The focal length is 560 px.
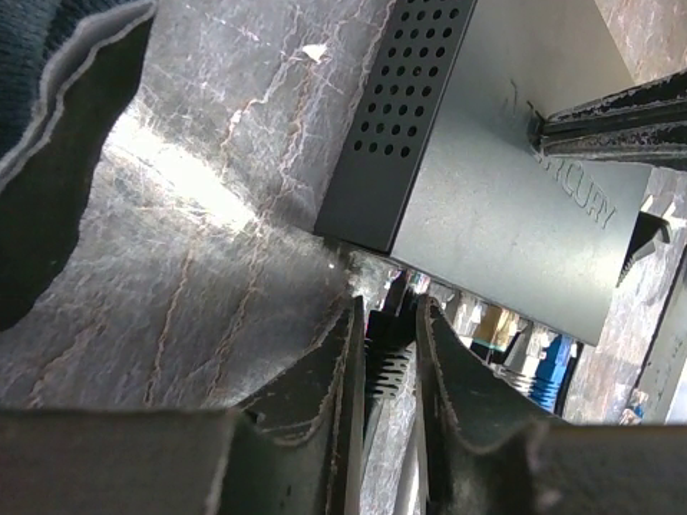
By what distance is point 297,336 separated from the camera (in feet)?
0.47

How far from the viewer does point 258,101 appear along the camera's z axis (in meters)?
0.12

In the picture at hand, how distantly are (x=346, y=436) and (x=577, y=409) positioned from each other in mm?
275

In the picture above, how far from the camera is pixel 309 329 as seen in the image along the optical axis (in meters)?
0.15

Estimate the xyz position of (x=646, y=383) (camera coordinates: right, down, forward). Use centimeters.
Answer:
(23.1, 9.7, 41.0)

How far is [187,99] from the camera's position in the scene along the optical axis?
0.11 m

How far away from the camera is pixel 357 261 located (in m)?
0.15

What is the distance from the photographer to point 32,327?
0.327ft

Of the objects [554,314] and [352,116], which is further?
[554,314]

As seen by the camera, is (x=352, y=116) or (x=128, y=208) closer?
(x=128, y=208)

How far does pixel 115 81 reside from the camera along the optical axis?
63 mm

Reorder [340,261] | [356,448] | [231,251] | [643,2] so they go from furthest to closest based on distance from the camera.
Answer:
1. [643,2]
2. [340,261]
3. [231,251]
4. [356,448]

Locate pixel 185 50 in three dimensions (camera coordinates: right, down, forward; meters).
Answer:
(-0.029, -0.039, 0.106)

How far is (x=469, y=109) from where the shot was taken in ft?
0.43

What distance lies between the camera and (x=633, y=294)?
1.128 ft

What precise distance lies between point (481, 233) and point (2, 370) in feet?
0.35

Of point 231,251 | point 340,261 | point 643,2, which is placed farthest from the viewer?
point 643,2

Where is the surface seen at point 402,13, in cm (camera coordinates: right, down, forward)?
(1.5, -6.1, 13.8)

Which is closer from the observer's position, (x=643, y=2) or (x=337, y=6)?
(x=337, y=6)

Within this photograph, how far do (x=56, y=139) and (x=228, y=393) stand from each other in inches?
3.47

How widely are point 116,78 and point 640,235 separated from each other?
279 millimetres

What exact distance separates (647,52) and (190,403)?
277 mm

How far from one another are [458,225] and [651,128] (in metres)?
0.05
